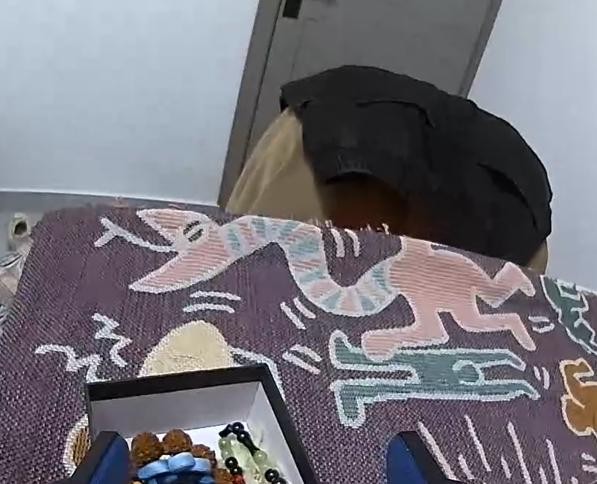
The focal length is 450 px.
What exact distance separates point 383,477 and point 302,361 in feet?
0.36

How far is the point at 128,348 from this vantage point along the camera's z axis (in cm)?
30.2

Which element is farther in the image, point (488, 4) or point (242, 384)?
point (488, 4)

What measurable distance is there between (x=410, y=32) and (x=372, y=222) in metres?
1.21

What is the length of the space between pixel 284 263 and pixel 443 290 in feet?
0.58

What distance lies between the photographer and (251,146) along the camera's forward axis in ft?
5.56

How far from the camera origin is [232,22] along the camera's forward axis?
1.42m

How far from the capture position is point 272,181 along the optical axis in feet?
2.10

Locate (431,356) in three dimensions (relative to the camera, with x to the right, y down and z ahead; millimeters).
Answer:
(122, 100, 386)

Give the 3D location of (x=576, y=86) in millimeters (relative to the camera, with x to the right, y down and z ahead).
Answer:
(868, -520, 1152)

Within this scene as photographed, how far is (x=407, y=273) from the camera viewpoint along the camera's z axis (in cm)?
46.3

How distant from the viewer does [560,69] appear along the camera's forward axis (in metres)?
1.22

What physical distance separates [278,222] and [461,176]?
371 mm

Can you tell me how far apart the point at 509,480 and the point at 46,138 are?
68.56 inches

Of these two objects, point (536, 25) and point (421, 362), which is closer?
point (421, 362)

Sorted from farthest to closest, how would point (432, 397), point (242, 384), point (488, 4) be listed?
point (488, 4) → point (432, 397) → point (242, 384)

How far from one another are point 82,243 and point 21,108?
1.41m

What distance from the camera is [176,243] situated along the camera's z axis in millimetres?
403

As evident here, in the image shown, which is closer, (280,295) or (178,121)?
(280,295)

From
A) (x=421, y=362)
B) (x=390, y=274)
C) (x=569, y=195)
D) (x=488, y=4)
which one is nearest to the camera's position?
(x=421, y=362)

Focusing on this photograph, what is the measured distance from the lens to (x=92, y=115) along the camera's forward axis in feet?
4.89

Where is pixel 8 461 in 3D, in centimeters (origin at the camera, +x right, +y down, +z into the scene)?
(-16.4, 11.9, 19.2)

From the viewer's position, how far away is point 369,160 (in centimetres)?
60.9
